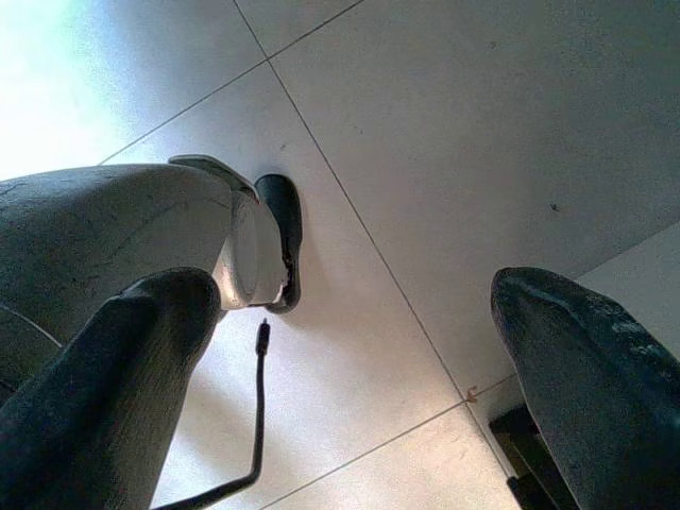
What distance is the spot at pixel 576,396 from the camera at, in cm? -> 7.2 centimeters
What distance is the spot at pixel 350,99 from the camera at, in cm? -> 57.6 centimeters
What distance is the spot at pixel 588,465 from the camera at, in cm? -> 7.1 centimeters
